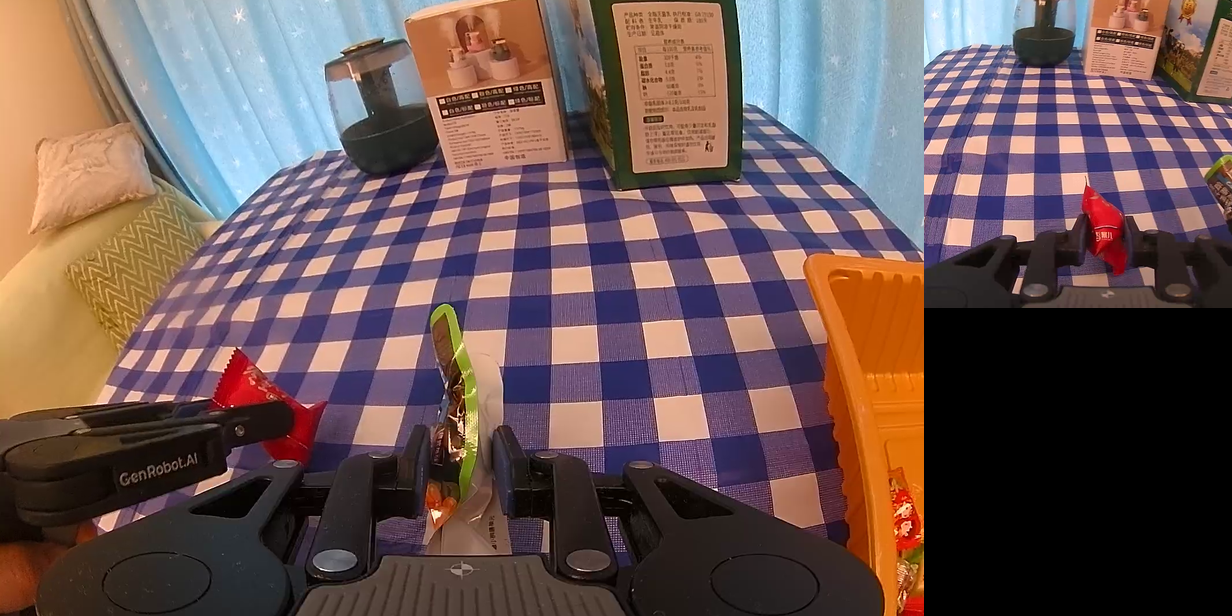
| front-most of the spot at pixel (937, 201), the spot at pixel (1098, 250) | the spot at pixel (1098, 250) |
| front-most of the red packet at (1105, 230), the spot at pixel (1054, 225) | the red packet at (1105, 230) |
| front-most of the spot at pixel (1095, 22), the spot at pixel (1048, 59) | the spot at pixel (1095, 22) |
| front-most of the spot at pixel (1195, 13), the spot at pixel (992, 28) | the spot at pixel (1195, 13) |
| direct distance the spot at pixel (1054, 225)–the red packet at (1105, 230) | 9.2 centimetres |
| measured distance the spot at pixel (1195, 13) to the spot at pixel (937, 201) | 46.4 centimetres |
